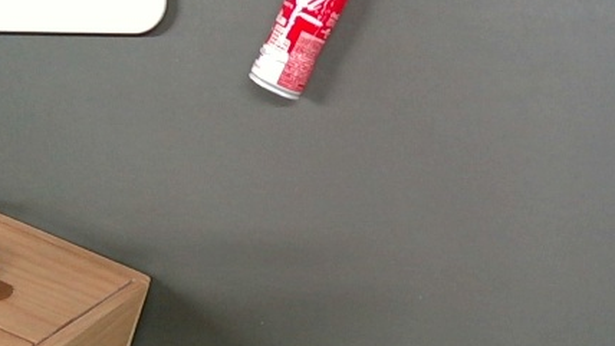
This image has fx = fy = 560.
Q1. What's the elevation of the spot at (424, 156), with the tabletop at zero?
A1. 0.0 centimeters

